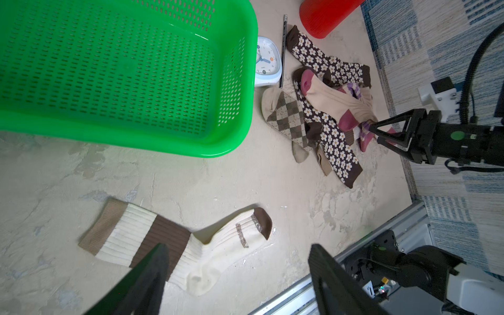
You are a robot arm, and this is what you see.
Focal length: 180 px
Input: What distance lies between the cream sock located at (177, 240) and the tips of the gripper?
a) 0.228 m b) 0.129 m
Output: a
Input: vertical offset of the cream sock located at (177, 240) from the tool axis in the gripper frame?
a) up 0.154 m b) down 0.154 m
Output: b
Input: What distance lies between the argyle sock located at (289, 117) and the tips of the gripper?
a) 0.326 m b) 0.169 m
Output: a
